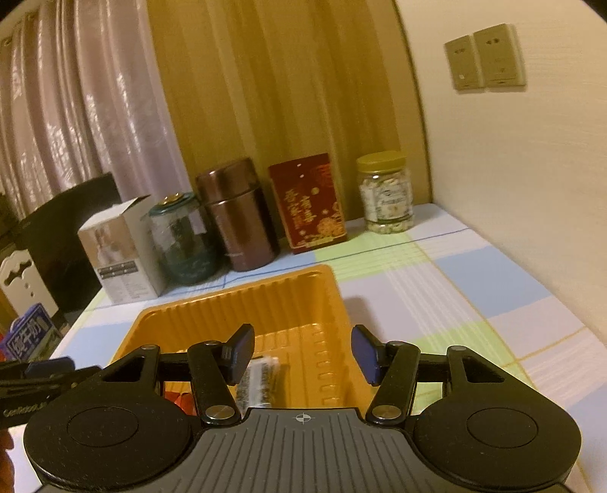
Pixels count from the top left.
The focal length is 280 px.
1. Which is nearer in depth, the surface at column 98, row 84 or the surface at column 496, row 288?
surface at column 496, row 288
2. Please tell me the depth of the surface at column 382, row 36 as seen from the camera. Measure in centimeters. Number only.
42.0
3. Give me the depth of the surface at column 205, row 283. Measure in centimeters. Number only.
51.5
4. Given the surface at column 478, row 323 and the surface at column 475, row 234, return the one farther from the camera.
surface at column 475, row 234
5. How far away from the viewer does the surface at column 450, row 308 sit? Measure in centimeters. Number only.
30.4
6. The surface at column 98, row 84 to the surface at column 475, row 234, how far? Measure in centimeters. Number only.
177.3
